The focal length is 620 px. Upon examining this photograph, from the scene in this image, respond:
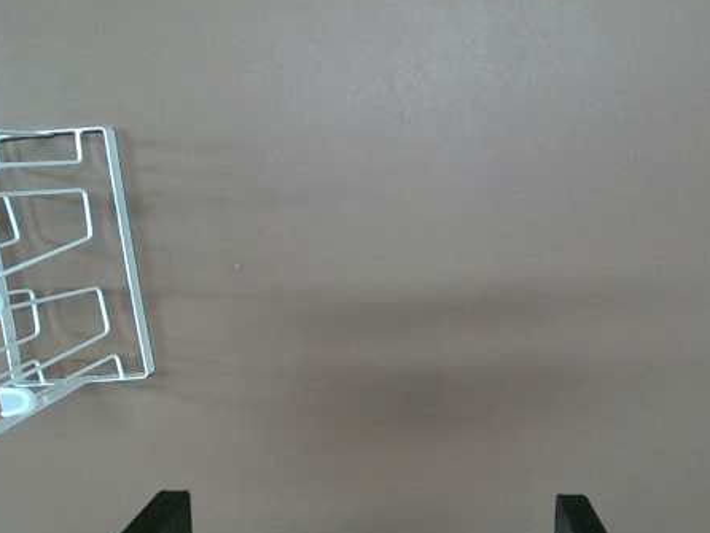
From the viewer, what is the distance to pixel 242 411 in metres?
0.589

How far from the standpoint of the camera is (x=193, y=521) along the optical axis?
2.030 ft

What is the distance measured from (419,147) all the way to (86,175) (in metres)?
0.296

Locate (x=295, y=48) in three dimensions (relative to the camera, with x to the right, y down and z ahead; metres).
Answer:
(-0.049, -0.182, 0.521)

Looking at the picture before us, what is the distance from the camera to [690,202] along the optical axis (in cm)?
49.0

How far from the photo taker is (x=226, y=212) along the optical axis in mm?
556

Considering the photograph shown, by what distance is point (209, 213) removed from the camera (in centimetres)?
55.9

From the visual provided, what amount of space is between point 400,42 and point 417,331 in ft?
0.810

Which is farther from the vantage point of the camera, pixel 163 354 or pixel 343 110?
pixel 163 354

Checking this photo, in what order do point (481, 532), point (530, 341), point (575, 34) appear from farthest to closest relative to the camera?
1. point (481, 532)
2. point (530, 341)
3. point (575, 34)

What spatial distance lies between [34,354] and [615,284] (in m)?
0.538

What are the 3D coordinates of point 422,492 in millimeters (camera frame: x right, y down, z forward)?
(64, 213, 575)

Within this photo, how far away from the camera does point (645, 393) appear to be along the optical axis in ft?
1.720

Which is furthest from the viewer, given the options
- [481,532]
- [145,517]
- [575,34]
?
[481,532]

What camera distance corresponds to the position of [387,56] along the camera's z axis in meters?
0.509

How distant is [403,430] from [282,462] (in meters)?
0.121

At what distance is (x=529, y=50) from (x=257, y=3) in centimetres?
22.7

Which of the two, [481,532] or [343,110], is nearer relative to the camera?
[343,110]

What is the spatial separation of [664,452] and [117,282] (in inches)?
20.53

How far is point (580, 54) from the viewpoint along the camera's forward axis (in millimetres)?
484

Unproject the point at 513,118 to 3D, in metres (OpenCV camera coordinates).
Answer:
(0.131, -0.123, 0.502)

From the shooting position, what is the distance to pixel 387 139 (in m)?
0.522

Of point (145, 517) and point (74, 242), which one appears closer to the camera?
point (145, 517)
